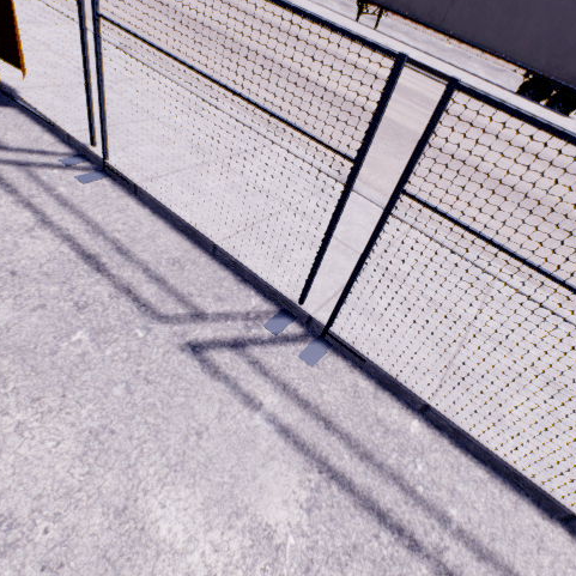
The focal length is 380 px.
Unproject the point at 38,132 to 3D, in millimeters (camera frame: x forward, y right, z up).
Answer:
(4774, -3071, 1918)

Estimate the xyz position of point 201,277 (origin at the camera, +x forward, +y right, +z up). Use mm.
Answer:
(3735, -837, 103)

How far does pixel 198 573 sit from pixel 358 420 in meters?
1.50

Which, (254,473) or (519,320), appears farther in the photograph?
(519,320)

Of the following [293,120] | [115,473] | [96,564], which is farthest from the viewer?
[293,120]

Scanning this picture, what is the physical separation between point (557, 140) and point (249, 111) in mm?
11017

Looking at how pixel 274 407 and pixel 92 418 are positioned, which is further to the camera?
pixel 274 407

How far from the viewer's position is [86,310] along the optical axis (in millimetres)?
3134

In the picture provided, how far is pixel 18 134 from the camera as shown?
462 cm

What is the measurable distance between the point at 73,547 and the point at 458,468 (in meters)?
2.64

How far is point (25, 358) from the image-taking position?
2729 mm

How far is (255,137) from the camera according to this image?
597 cm

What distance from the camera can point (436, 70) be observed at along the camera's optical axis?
47.0ft

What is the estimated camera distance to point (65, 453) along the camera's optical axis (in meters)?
2.37

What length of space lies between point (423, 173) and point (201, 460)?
22.2 ft

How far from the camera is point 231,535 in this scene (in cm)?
229

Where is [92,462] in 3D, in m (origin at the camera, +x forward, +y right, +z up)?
(2.37, -1.20, -1.08)

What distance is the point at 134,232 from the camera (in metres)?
3.94

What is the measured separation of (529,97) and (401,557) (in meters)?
19.4

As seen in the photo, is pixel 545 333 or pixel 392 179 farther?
pixel 392 179

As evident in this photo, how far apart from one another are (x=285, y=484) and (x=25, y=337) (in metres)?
2.15

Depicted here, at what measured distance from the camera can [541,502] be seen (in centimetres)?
293

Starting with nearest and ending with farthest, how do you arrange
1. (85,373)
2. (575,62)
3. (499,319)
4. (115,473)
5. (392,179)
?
(115,473)
(85,373)
(499,319)
(392,179)
(575,62)
